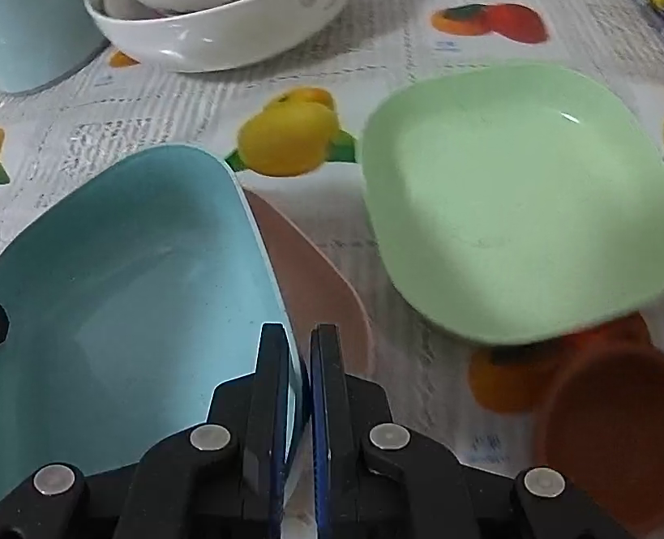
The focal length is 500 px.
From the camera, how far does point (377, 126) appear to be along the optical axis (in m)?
0.234

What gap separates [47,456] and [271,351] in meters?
0.116

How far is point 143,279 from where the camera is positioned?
0.539 ft

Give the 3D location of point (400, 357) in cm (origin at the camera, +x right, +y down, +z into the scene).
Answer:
(2.8, 3.6, 20.0)

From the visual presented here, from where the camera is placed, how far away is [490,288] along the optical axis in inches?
8.25

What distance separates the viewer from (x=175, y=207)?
0.162 metres

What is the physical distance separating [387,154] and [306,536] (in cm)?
17.8

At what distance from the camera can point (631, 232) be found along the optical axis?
0.697 feet

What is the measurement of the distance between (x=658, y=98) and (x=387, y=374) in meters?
0.236

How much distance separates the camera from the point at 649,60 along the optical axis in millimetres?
272

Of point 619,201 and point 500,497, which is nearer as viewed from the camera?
point 500,497

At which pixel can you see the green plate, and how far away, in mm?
[516, 203], 229 mm

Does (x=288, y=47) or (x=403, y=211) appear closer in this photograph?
(x=403, y=211)

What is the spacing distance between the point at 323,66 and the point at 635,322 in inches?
9.04

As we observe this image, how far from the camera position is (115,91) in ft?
1.036

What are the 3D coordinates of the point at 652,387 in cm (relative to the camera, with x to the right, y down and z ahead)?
(12.0, 4.8, 15.7)

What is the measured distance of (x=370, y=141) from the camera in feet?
0.755

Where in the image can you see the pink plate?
(314, 293)

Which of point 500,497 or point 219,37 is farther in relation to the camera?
point 219,37

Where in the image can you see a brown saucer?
[622, 430]
